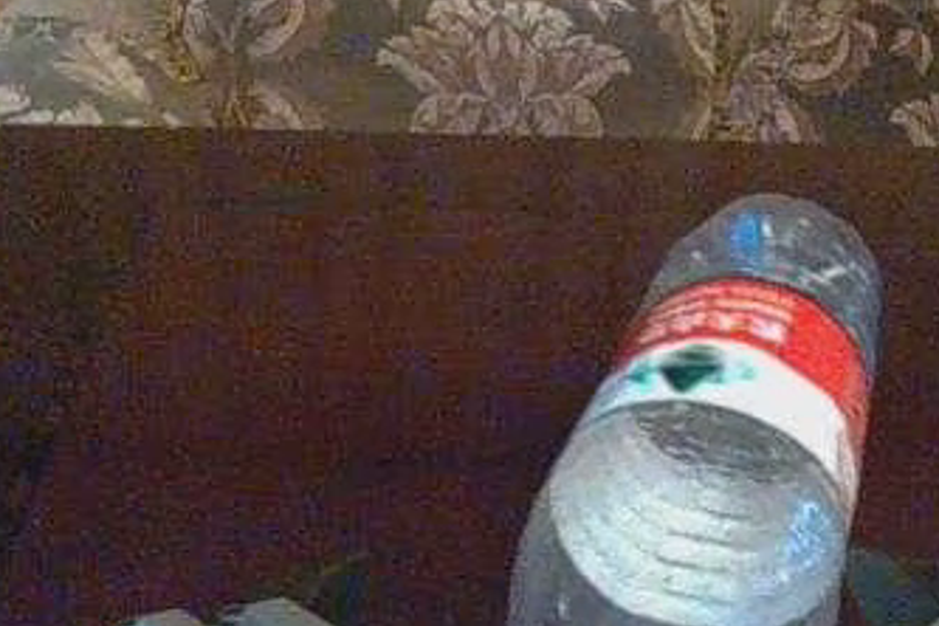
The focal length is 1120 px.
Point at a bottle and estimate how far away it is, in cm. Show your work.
Location: (706, 446)
Edges: (579, 420), (859, 470)
Span in pixels = sqrt((859 - 579)^2 + (470 - 420)^2) = 284 px
True span: about 6.3 cm
Depth = focal length * true span / span in pixels = 1120 * 6.3 / 284 = 24.8 cm
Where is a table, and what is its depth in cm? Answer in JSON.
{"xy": [71, 390], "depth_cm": 32.2}
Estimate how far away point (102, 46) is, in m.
1.23
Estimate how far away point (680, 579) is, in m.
0.23
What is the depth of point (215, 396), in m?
0.33
